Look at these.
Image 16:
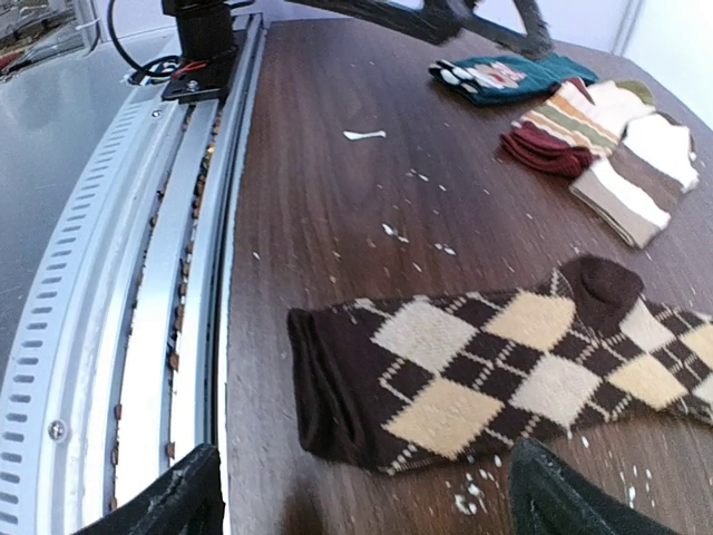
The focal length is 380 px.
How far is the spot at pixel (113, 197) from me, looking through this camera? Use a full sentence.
The spot at pixel (113, 197) has a depth from the camera of 0.231m.
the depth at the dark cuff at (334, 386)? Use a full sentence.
In this image, the depth of the dark cuff at (334, 386) is roughly 0.154m.
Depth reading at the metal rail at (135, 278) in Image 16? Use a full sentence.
Relative to the camera, the metal rail at (135, 278) in Image 16 sits at a depth of 0.194m.
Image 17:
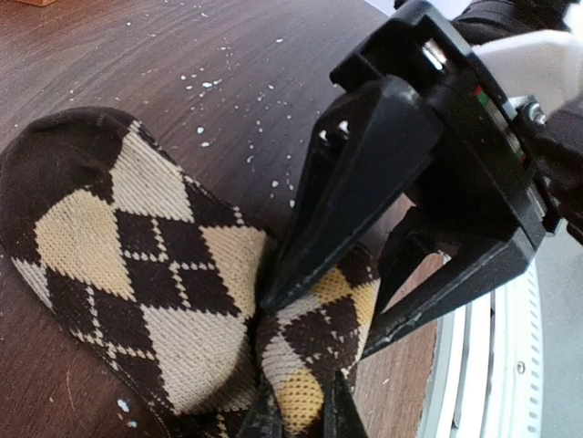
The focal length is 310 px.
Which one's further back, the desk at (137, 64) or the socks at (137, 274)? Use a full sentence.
In this photo, of the desk at (137, 64) and the socks at (137, 274), the more distant one is the desk.
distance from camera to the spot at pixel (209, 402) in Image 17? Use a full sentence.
Measured from the camera, the spot at pixel (209, 402) in Image 17 is 0.084m away.
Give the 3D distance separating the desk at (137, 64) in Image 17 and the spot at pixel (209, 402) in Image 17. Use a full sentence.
Measured point to point, the desk at (137, 64) in Image 17 and the spot at pixel (209, 402) in Image 17 are 0.181m apart.
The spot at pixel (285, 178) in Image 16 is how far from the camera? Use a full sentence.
The camera sees the spot at pixel (285, 178) in Image 16 at a depth of 0.250m.
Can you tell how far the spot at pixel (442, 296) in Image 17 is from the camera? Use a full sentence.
Measured from the camera, the spot at pixel (442, 296) in Image 17 is 0.094m away.
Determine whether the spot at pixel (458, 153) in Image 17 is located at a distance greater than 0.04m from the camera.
yes
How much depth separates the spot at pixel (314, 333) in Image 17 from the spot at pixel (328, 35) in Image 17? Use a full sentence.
The depth of the spot at pixel (328, 35) in Image 17 exceeds that of the spot at pixel (314, 333) in Image 17 by 0.193m.
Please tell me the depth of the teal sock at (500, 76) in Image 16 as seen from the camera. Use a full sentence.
Looking through the camera, the teal sock at (500, 76) in Image 16 is about 0.362m away.
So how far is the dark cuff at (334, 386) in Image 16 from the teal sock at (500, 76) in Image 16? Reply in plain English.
Straight-line distance, the dark cuff at (334, 386) in Image 16 to the teal sock at (500, 76) in Image 16: 0.370m.
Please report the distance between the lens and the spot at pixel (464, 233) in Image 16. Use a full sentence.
The range from the camera to the spot at pixel (464, 233) in Image 16 is 0.226m.
